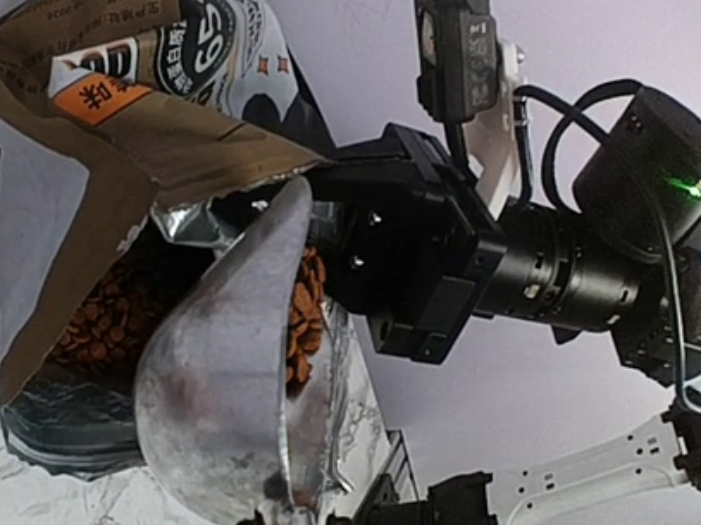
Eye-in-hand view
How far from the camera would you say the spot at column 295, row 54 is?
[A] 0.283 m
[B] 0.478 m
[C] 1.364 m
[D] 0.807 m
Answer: D
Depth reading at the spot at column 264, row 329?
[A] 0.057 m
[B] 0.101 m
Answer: B
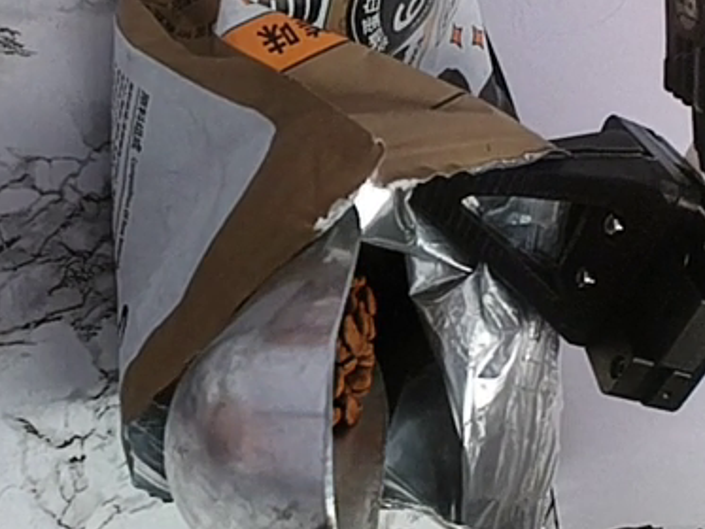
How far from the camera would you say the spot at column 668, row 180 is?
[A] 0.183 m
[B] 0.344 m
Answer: A
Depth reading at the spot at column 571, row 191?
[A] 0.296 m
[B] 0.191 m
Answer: B
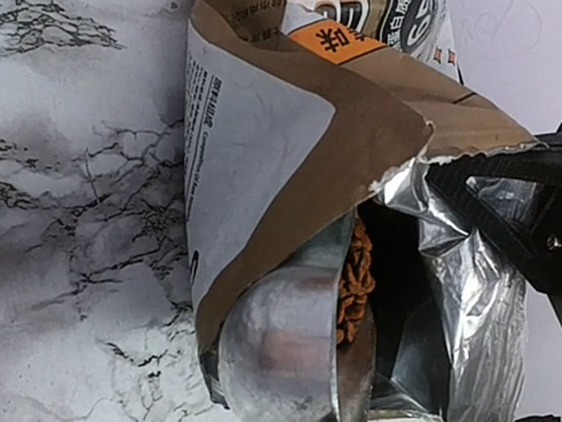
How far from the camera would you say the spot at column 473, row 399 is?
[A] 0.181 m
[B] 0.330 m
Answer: A
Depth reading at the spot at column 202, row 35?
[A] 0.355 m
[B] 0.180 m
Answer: B
